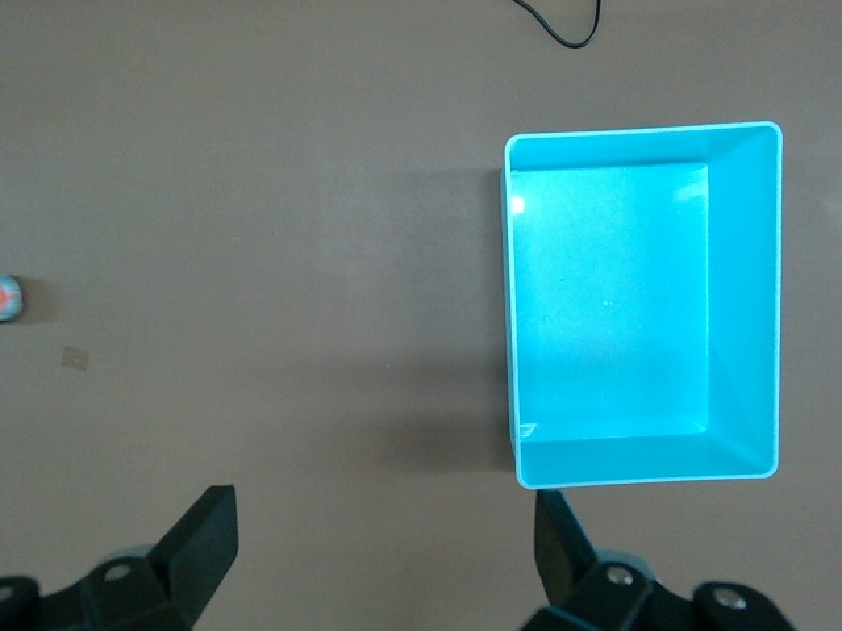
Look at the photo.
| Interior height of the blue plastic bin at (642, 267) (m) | 0.103 |
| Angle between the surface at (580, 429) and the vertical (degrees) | 88 |
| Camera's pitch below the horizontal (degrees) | 85 |
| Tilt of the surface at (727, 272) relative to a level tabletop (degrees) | 90 |
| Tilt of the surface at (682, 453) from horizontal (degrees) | 86 |
